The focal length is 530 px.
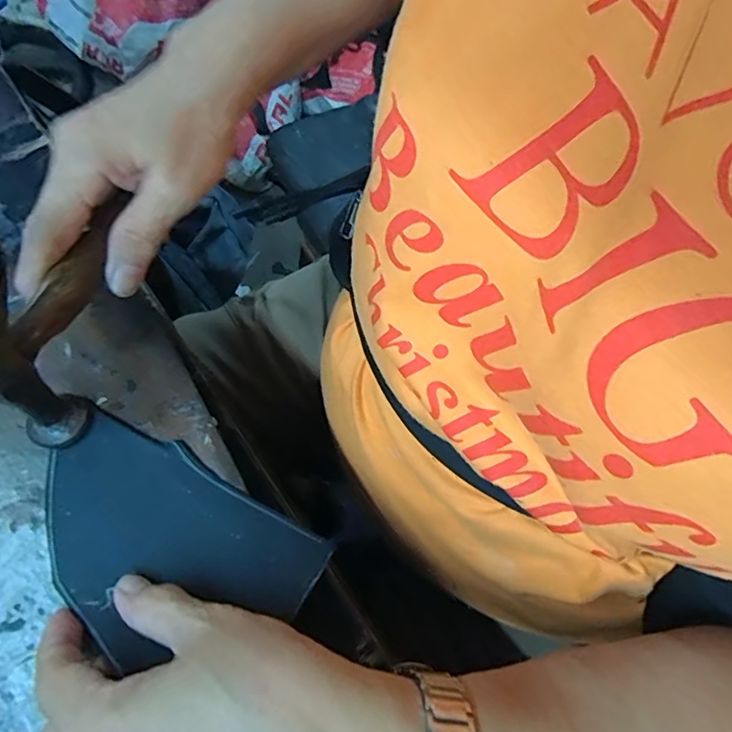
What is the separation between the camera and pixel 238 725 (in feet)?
0.540

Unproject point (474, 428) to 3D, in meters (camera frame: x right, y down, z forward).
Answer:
(0.046, 0.027, 0.227)

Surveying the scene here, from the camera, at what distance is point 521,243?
184mm

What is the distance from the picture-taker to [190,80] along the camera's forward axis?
0.253 m

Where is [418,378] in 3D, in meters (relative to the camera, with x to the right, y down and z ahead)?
(0.023, 0.005, 0.233)

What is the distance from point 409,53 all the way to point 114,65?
1393mm

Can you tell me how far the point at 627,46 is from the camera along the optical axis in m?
0.142

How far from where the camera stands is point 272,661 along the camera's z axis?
0.589 feet

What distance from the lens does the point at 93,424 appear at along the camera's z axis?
0.270m

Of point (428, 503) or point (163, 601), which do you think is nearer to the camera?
point (163, 601)

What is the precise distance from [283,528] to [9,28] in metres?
1.758

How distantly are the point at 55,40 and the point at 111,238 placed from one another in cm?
164.1

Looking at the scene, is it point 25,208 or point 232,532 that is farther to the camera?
point 25,208

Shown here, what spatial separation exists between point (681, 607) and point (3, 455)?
0.345 metres

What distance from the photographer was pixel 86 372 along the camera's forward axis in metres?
0.285

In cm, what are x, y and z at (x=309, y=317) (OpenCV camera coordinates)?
(-4.6, -3.9, 42.9)

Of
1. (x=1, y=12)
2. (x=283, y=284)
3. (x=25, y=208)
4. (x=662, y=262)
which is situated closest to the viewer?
(x=662, y=262)

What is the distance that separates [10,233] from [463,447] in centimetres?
31.9

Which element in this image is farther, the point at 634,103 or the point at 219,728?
the point at 219,728

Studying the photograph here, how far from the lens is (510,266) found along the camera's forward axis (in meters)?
0.190

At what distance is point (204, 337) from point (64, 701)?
27.0 centimetres

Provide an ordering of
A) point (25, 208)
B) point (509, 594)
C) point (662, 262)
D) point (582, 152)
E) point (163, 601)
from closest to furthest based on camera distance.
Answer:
point (662, 262) < point (582, 152) < point (163, 601) < point (509, 594) < point (25, 208)

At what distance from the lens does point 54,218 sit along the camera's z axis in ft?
0.786
